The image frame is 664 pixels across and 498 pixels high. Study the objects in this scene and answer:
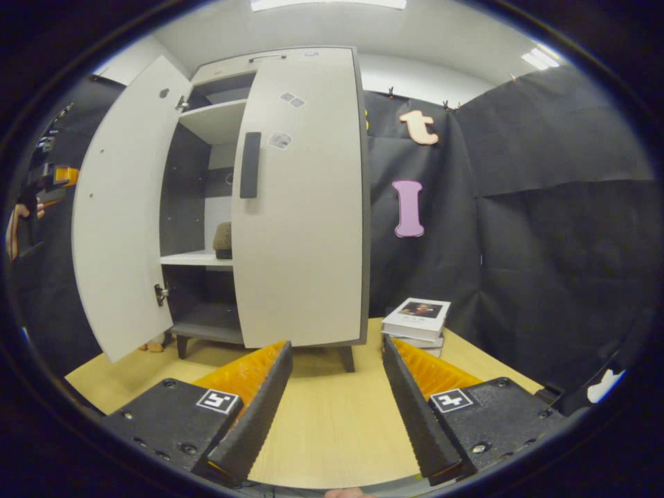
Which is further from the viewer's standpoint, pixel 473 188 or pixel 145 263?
pixel 473 188

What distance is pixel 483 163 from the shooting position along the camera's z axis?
871 mm

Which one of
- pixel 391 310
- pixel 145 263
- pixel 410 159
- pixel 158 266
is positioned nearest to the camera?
pixel 145 263

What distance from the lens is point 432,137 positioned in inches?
38.26

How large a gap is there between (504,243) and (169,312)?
133.8 centimetres

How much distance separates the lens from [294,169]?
40.7 cm

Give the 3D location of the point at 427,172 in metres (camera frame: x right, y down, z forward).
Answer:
(0.474, -0.437, 0.973)

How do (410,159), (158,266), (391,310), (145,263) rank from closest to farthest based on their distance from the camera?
(145,263) → (158,266) → (391,310) → (410,159)

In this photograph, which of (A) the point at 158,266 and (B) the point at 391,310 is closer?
(A) the point at 158,266

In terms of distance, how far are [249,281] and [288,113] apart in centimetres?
41.6

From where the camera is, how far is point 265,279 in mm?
416

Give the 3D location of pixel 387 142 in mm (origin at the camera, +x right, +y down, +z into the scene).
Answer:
(276, -603, 961)

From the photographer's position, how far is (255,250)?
410 millimetres

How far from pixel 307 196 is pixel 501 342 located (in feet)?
4.121

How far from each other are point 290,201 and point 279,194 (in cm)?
2.8

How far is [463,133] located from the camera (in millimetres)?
962

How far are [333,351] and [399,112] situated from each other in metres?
1.340

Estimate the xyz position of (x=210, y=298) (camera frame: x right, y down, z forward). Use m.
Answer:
(-0.414, 0.188, 0.653)

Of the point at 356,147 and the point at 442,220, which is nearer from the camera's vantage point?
the point at 356,147

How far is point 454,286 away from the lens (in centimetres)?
104.1

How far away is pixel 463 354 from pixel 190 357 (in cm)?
80.9

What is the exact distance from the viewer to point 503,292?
0.859 meters

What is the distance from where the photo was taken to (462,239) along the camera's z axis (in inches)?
39.70
